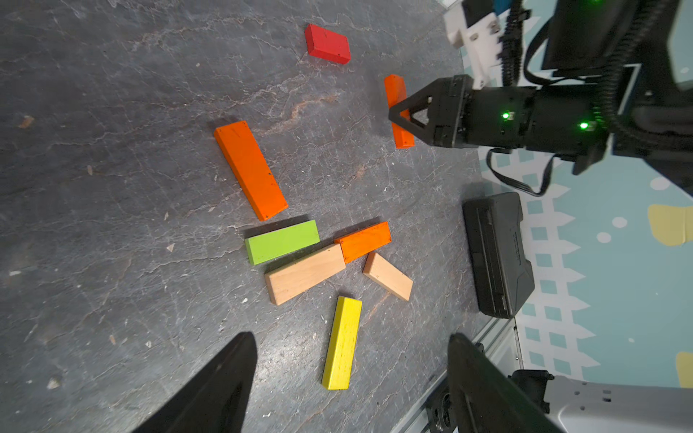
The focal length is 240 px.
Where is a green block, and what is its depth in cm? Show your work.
Pixel: (268, 245)
Edge pixels: (247, 252), (317, 232)
Span in pixels = √((317 - 247)² + (252 - 232)²) = 73 px
Physical span ≈ 7.6 cm
Distance from the camera = focal length · physical span / span in pixels = 240 · 7.6 / 73 = 25.0 cm
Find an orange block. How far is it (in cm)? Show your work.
Pixel: (234, 137)
Edge pixels: (236, 177), (265, 161)
Span in pixels = √((265 - 236)² + (177 - 161)²) = 33 px
Physical span ≈ 3.1 cm
Distance from the camera = focal length · physical span / span in pixels = 240 · 3.1 / 33 = 22.5 cm
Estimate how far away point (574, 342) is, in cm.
54.8
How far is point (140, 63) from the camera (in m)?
0.196
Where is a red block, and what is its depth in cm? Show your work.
Pixel: (328, 46)
Edge pixels: (305, 37), (350, 52)
Span in pixels = √((350 - 305)² + (52 - 37)²) = 47 px
Physical span ≈ 6.2 cm
Distance from the camera = focal length · physical span / span in pixels = 240 · 6.2 / 47 = 31.7 cm
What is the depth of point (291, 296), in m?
0.242
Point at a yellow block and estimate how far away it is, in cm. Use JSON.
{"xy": [345, 327], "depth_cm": 27.9}
